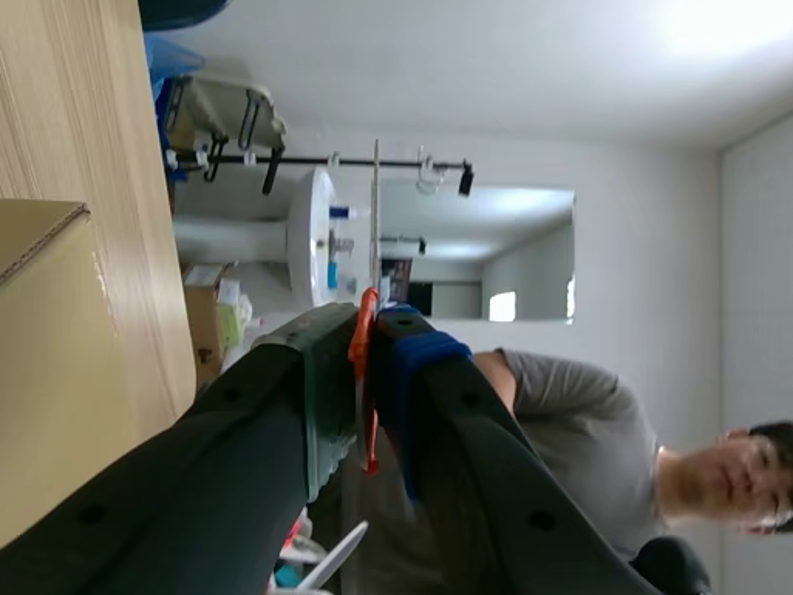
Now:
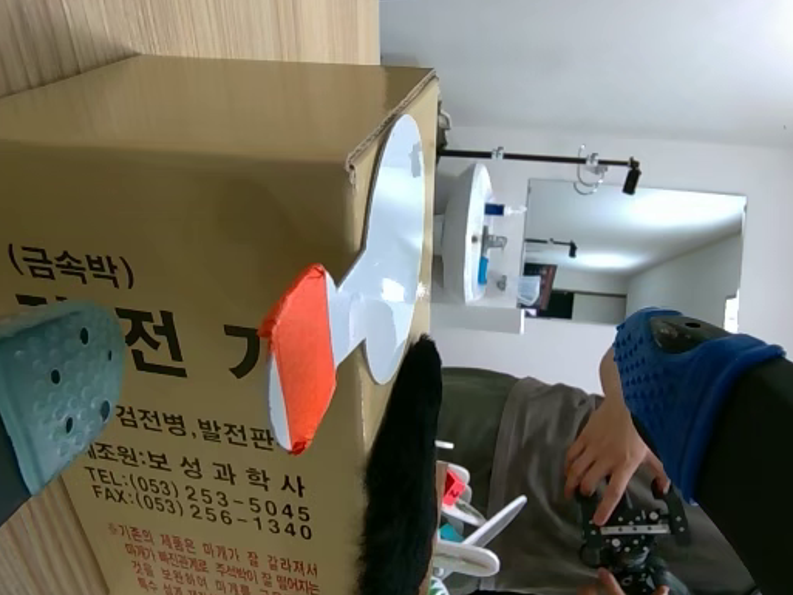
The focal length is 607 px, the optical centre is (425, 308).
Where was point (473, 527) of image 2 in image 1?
[312, 565]
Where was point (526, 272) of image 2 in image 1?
[383, 268]
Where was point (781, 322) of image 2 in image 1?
[613, 304]
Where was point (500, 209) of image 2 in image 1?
[345, 212]
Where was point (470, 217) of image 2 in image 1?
[313, 223]
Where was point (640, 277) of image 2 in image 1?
[492, 265]
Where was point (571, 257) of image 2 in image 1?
[421, 253]
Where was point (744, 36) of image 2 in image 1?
[560, 43]
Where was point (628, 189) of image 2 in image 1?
[464, 190]
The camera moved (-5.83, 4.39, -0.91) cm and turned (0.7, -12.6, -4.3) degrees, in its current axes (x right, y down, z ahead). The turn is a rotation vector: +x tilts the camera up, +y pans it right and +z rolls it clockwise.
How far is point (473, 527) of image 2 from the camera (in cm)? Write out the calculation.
Same point in image 1: (312, 565)
Lens distortion: small
Corrected for the turn = (312, 565) rotated by (-0.7, 12.6, 4.3) degrees = (428, 565)
Shift in x = 428 - 473 = -45 px
Pixels from centre = 428 - 425 = 3 px
Depth = (focal length * move right - pixels from centre * move ahead) / shift = (607 * (-5.83) - 3 * (-0.91)) / (-45) = (-3538.81 - (-2.73)) / (-45) = -3536.08 / (-45) = 78.6 cm
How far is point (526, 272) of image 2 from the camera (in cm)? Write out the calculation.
Same point in image 1: (383, 268)
Lens distortion: small
Corrected for the turn = (383, 268) rotated by (-0.7, 12.6, 4.3) degrees = (520, 277)
Shift in x = 520 - 526 = -6 px, too small to triangulate
Depth ~ 281.1 cm
